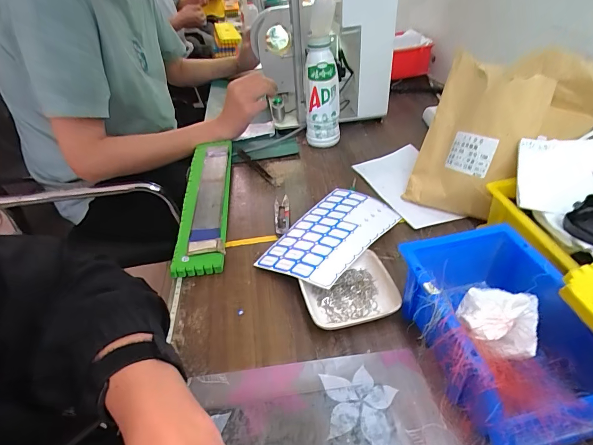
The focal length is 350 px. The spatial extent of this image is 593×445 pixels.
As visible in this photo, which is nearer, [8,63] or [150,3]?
[8,63]

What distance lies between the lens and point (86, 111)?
24.27 inches

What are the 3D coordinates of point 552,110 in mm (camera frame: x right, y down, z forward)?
(377, -165, 518)

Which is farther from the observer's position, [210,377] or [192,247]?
[192,247]

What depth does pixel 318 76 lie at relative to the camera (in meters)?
0.656

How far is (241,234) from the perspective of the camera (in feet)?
1.728

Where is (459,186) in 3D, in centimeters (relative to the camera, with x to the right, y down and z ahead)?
(22.2, -4.9, 48.0)

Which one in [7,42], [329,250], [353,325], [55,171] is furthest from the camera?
[55,171]

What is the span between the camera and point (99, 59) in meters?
0.673

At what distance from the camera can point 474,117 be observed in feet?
1.546

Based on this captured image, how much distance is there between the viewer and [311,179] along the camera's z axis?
627mm

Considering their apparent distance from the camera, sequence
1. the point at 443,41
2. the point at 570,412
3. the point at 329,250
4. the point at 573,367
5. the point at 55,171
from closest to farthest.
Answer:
the point at 570,412
the point at 573,367
the point at 329,250
the point at 55,171
the point at 443,41

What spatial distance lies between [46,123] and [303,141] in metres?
0.516

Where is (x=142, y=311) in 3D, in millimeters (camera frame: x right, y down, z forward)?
(-132, 76, 302)

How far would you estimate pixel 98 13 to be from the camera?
2.174ft

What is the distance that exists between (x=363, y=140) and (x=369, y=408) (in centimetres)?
55.1

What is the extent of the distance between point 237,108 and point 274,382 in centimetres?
56.2

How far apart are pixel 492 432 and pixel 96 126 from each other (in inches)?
28.57

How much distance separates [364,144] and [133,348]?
592 mm

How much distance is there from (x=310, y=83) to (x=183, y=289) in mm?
453

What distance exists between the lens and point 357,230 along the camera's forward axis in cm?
46.5

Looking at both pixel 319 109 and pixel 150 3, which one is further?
pixel 150 3

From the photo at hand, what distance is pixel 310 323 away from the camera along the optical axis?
382 mm
